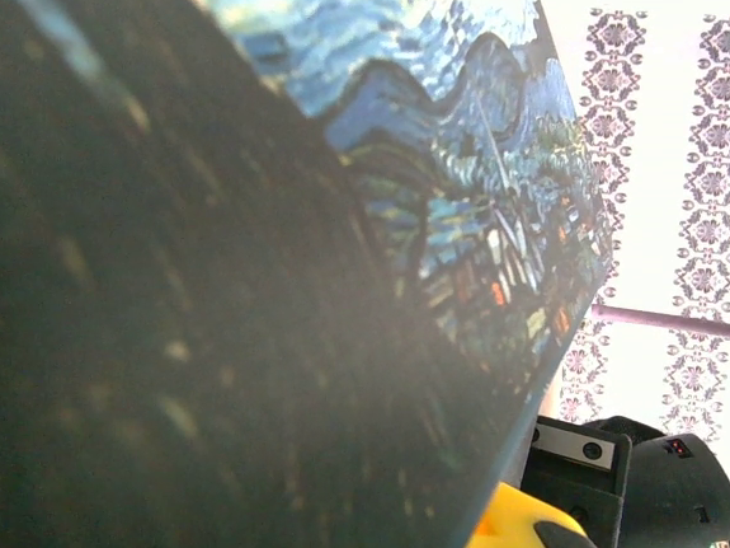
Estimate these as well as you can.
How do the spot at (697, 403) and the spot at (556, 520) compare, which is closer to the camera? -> spot at (556, 520)
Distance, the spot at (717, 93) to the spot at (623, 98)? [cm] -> 11.0
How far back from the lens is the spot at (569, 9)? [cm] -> 65.8
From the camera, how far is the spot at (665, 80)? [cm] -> 63.9
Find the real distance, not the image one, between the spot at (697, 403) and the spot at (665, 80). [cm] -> 40.1
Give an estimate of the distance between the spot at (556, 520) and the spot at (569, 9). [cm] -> 74.3
